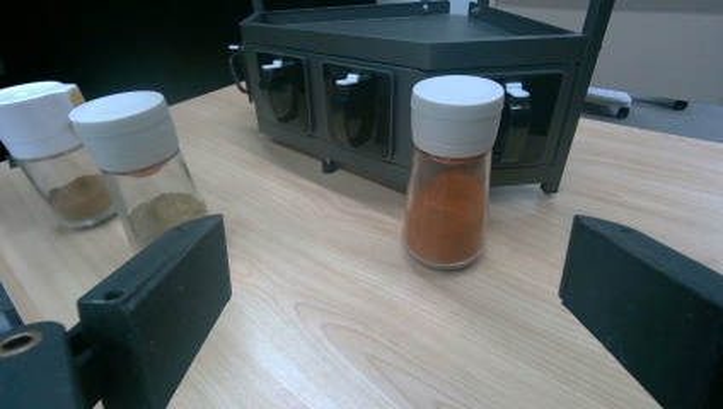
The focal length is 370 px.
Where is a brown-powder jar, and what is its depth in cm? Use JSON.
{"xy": [456, 99], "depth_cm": 22.7}
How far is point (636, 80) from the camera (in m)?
1.343
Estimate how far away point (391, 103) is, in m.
0.328
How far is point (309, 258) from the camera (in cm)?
32.0
